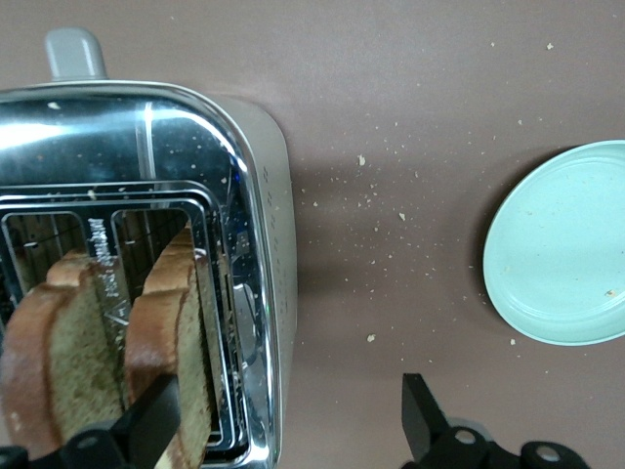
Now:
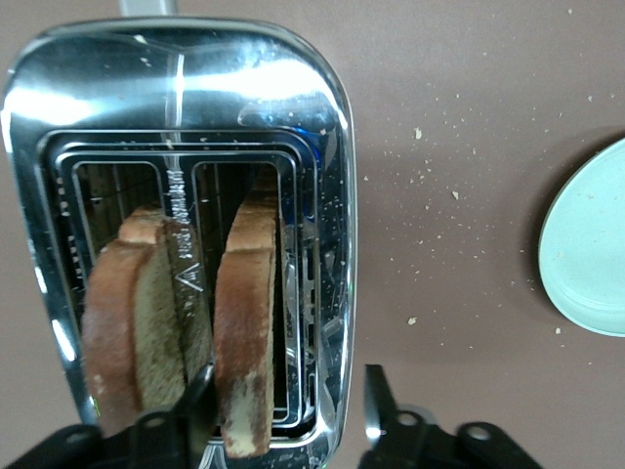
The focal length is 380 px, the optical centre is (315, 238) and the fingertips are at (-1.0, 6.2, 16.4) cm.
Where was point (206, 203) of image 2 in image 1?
[135, 244]
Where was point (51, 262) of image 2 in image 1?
out of view
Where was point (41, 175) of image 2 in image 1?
out of view
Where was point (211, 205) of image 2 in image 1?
[145, 244]
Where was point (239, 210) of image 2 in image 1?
[163, 252]
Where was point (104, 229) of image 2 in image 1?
[42, 270]
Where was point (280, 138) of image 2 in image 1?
[189, 186]
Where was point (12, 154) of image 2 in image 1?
out of view
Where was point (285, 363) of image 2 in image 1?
[215, 390]
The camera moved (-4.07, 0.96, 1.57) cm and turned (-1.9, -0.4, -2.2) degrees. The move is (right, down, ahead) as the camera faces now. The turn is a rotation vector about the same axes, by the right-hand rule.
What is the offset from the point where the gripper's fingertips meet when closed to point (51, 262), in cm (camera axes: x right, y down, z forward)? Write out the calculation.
In image 1: out of view, so can't triangulate
Estimated depth ≈ 16.9 cm
Right of the camera ≈ -11.9 cm
Down from the camera ≈ 1.1 cm
Offset = (right, down, depth) − fingertips = (-11.9, 1.1, 16.9) − (-1.0, 6.2, 16.4) = (-10.9, -5.1, 0.5) cm
Would closing now pinch that exact spot? no
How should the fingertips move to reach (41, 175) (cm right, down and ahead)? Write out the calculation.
In image 1: out of view, so can't triangulate
Estimated depth ≈ 15.6 cm
Right of the camera ≈ -11.4 cm
Down from the camera ≈ -2.6 cm
Offset = (right, down, depth) − fingertips = (-11.4, -2.6, 15.6) − (-1.0, 6.2, 16.4) = (-10.4, -8.8, -0.8) cm
Would closing now pinch that exact spot? no
